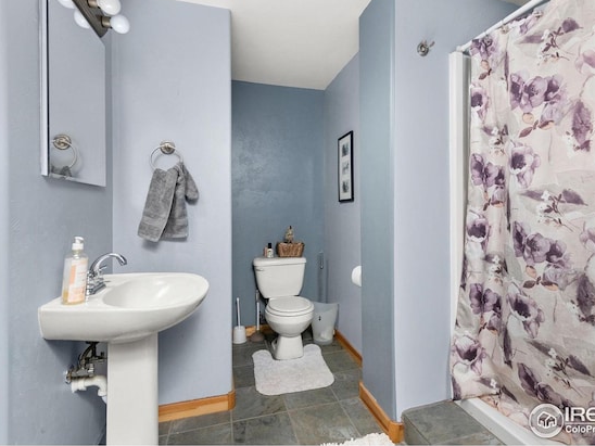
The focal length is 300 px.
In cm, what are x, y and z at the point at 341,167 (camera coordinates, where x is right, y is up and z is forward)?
(38, 47, 253)

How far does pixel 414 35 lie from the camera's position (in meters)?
1.47

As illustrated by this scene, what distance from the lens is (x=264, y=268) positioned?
8.45 feet

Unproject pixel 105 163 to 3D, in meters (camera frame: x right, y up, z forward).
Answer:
(-0.95, 0.30, 1.57)

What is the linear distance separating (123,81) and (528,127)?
200cm

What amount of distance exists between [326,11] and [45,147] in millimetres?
1602

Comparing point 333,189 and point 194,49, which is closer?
point 194,49

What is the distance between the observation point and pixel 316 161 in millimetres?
2978

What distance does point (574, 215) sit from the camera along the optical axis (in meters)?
1.09

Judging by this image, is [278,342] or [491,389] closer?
[491,389]

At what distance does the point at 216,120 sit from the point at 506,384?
2.05 metres

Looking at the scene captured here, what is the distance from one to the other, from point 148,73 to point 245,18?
0.70 m

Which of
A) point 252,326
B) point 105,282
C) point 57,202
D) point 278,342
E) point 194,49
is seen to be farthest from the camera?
point 252,326

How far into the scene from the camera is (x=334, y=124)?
2.72 m

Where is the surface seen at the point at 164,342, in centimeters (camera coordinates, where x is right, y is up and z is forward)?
(-75, -68, 175)

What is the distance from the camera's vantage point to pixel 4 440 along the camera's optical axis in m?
0.88

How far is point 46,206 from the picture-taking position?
110cm

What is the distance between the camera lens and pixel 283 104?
2.90 m

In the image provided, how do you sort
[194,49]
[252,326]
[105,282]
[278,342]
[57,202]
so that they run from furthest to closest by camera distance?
1. [252,326]
2. [278,342]
3. [194,49]
4. [105,282]
5. [57,202]

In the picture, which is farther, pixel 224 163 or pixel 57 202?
pixel 224 163

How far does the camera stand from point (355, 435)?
59.5 inches

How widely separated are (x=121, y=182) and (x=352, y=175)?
153 cm

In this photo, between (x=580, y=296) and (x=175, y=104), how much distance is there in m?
2.09
